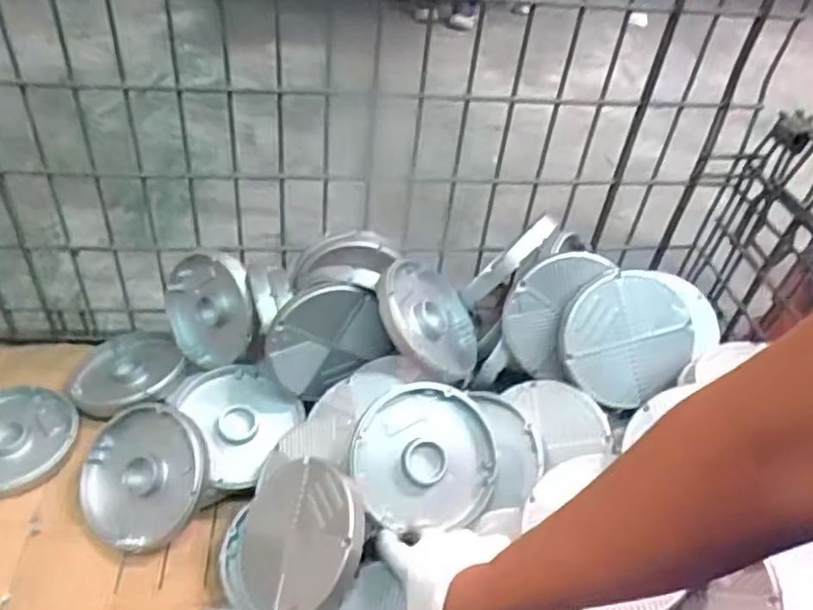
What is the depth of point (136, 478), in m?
0.634
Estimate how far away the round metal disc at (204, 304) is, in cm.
75.6
